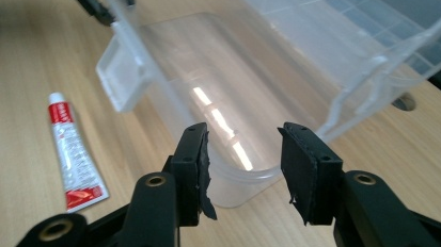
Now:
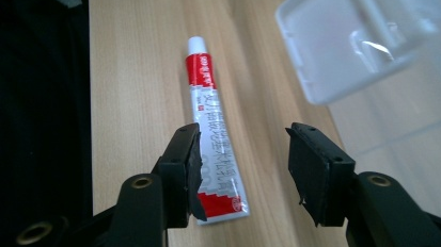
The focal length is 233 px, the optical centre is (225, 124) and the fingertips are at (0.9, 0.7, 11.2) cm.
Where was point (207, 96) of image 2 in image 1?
[66, 128]
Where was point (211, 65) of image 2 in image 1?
[69, 108]
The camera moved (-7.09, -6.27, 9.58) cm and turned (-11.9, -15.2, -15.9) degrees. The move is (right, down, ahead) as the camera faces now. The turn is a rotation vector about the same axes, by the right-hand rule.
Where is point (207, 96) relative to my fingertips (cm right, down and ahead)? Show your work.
In image 1: (66, 128)
Lens distortion: small
Without the rotation = (66, 128) rotated by (11.9, 15.2, 15.9) degrees = (151, 50)
Parallax in x = 151 - 207 = -56 px
Pixels from centre = 151 - 225 = -74 px
Depth = (focal length * move right - pixels from centre * move ahead) / parallax = (233 * (-7.09) - (-74) * 9.58) / (-56) = (-1651.97 - (-708.92)) / (-56) = -943.05 / (-56) = 16.8 cm
Right of the camera = (x - centre x) * depth / focal length = (207 - 225) * 16.8 / 233 = -1.3 cm
Down from the camera = (y - centre y) * depth / focal length = (96 - 124) * 16.8 / 233 = -2.0 cm
Offset = (right, down, depth) - fingertips = (-1.3, -2.0, 16.8) - (0.9, 0.7, 11.2) = (-2.2, -2.7, 5.6) cm
If I closed now, would that point be between the fingertips? no
